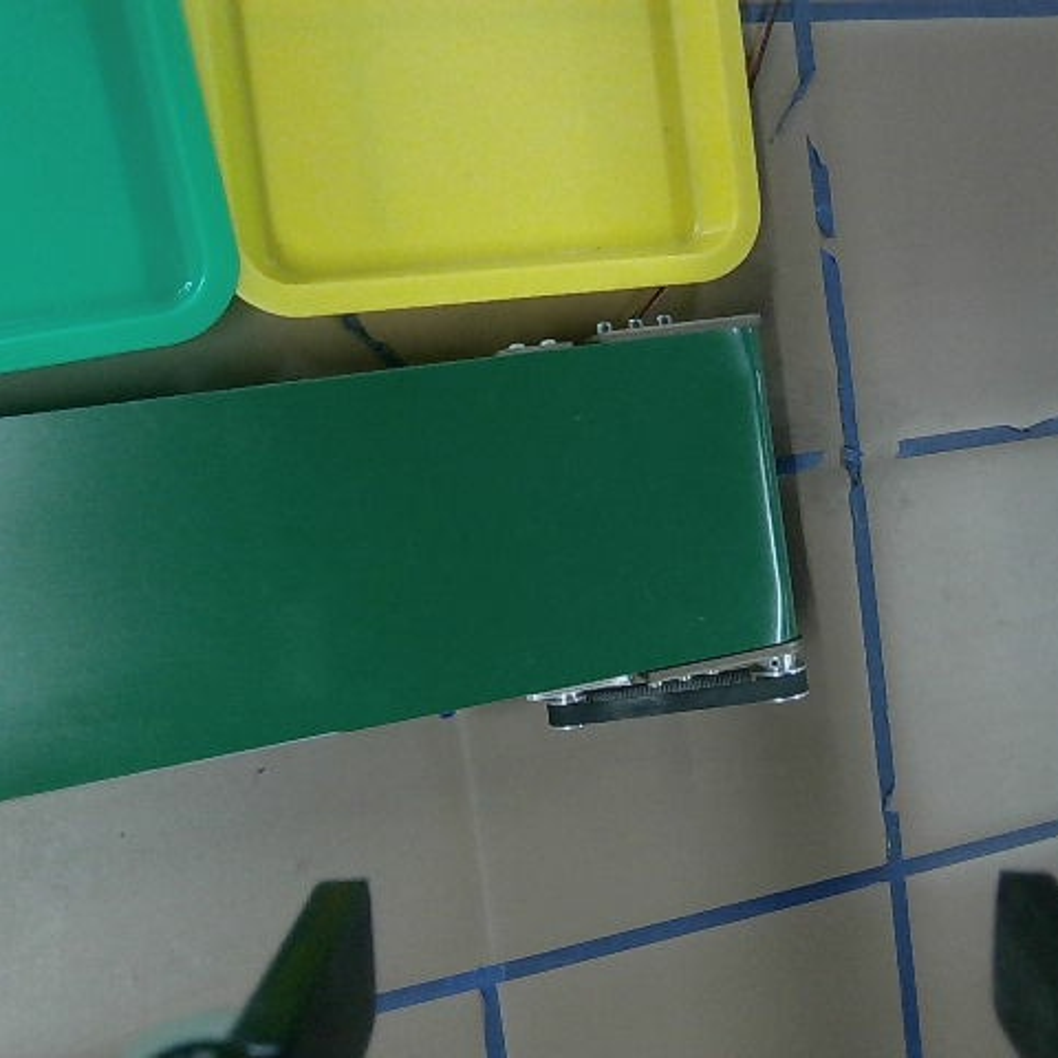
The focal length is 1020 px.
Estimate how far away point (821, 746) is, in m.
0.570
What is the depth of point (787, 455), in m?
0.555
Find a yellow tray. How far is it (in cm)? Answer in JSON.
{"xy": [428, 153], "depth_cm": 49.5}
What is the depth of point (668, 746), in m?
0.546
